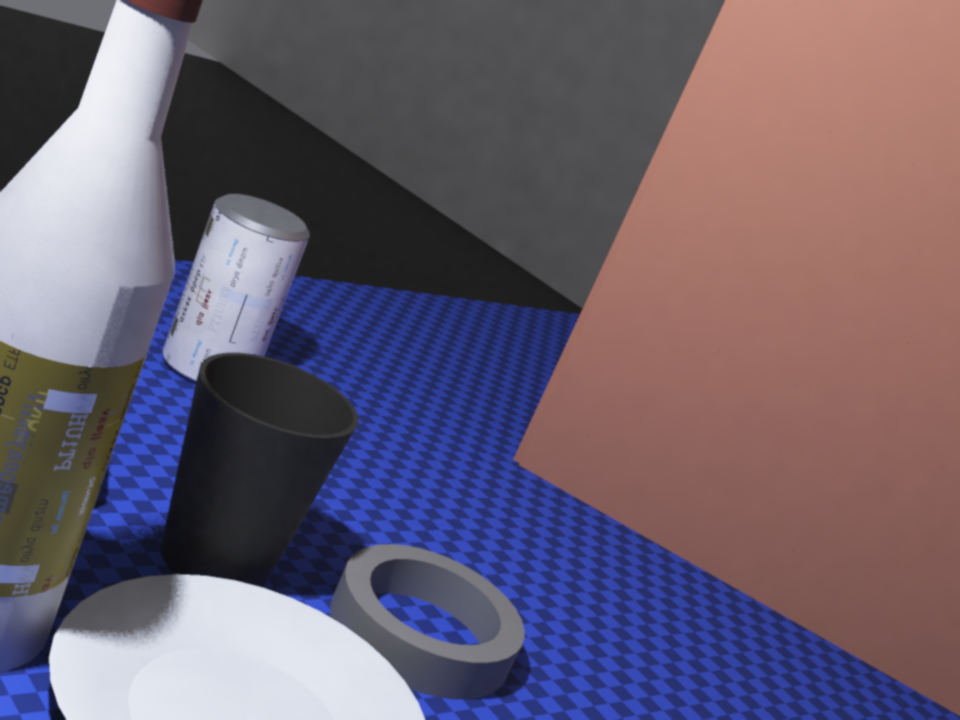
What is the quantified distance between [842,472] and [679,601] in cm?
14.3

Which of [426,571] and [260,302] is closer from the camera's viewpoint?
[426,571]

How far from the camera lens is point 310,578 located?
28.79 inches

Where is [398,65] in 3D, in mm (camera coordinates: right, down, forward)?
(-314, -1134, 5096)

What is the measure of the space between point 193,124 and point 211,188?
0.703 metres

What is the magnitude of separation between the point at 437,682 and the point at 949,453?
40.3 cm

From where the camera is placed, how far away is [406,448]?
939mm

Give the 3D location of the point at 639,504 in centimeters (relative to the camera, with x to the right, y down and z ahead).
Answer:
(11.6, 10.5, 96.3)

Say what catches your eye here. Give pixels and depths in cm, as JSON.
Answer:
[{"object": "can", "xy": [236, 282], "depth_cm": 86.7}]

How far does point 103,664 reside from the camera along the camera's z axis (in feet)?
1.899

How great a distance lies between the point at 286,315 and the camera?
1.082m

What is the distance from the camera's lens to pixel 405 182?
16.618ft

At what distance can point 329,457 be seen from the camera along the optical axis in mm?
663

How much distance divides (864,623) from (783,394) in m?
0.169

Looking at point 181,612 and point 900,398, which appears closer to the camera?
point 181,612

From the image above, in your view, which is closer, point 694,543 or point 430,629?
point 430,629

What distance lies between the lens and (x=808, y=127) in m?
0.874

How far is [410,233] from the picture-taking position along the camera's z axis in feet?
14.775
